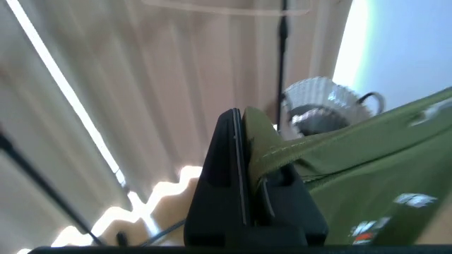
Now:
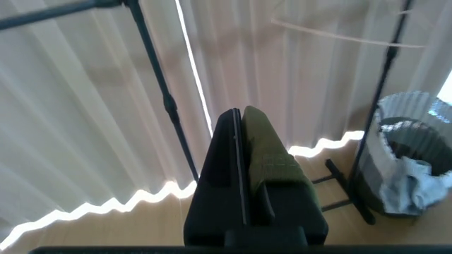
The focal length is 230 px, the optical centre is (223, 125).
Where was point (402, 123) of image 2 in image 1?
[309, 111]
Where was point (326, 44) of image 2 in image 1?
[222, 37]
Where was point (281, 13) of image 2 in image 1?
out of view
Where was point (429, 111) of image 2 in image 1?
[329, 96]
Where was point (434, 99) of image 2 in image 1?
[331, 83]
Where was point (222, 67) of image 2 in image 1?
[101, 70]
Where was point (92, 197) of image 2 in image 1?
out of view
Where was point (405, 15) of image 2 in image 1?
out of view
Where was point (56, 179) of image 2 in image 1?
out of view
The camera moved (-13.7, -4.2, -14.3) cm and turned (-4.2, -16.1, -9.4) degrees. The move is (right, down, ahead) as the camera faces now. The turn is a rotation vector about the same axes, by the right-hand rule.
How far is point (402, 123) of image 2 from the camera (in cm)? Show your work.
Same point in image 1: (309, 111)
Lens distortion: small
Without the rotation = (309, 111) rotated by (4.2, 16.1, 9.4) degrees = (397, 113)
Parallax in y = 113 - 123 = -10 px
Pixels from centre = 113 - 125 = -12 px
Depth = (focal length * move down - pixels from centre * move ahead) / parallax = (230 * (-4.2) - (-12) * (-14.3)) / (-10) = (-966 - 171.6) / (-10) = -1137.6 / (-10) = 113.8 cm
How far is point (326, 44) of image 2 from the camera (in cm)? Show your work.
Same point in image 1: (222, 37)
Lens distortion: small
Without the rotation = (222, 37) rotated by (4.2, 16.1, 9.4) degrees = (307, 19)
Parallax in y = 19 - 44 = -25 px
Pixels from centre = 19 - 125 = -106 px
Depth = (focal length * move down - pixels from centre * move ahead) / parallax = (230 * (-4.2) - (-106) * (-14.3)) / (-25) = (-966 - 1515.8) / (-25) = -2481.8 / (-25) = 99.3 cm
